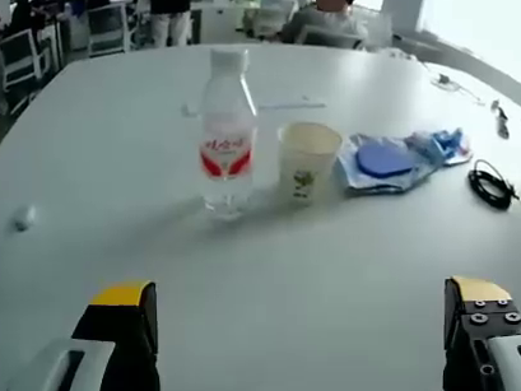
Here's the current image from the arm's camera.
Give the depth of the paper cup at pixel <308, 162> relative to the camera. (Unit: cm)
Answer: roughly 27.9 cm
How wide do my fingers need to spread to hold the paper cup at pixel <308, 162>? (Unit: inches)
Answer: roughly 2.3 in
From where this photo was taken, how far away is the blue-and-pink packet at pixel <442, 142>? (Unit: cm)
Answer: roughly 47.1 cm
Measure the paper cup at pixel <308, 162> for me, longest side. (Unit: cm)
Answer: roughly 9.4 cm
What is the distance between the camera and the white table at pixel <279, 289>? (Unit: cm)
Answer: roughly 23.2 cm
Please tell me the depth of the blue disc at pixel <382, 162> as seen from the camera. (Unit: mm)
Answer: roughly 403 mm
